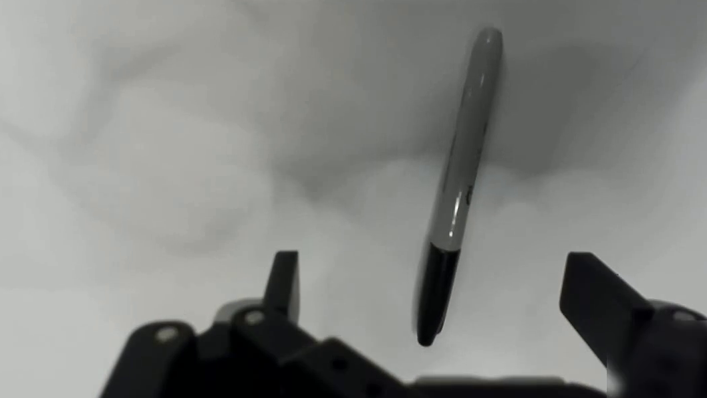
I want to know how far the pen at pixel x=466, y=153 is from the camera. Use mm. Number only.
202

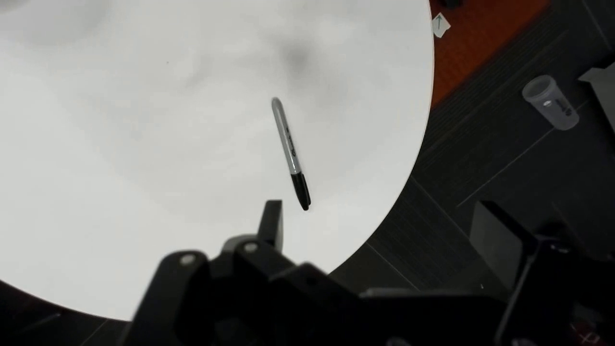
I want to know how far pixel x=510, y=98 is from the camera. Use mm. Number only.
1144

